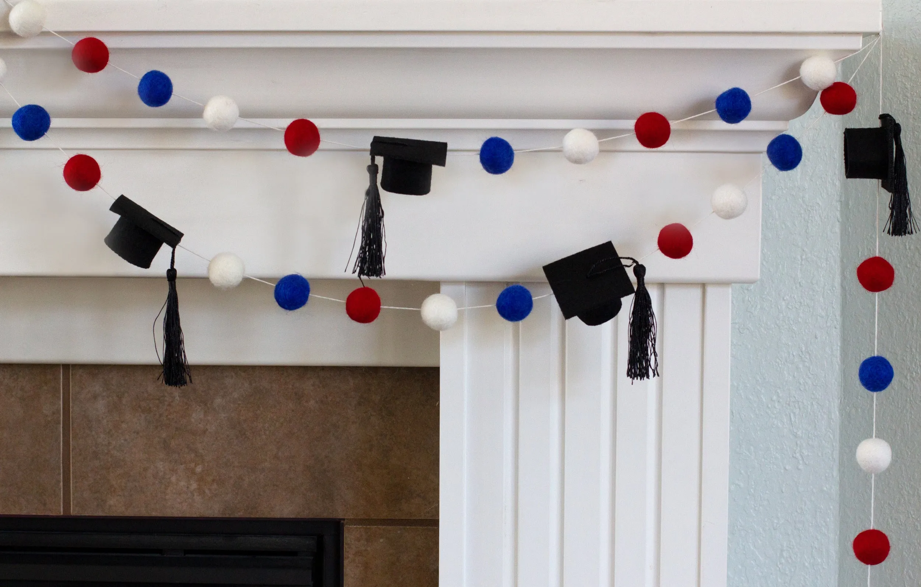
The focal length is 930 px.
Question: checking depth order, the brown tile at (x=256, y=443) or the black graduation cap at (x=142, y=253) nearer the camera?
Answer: the black graduation cap

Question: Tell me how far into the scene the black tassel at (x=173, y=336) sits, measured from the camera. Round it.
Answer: 61 cm

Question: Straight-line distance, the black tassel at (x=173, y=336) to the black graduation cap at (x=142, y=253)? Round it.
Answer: 6 cm

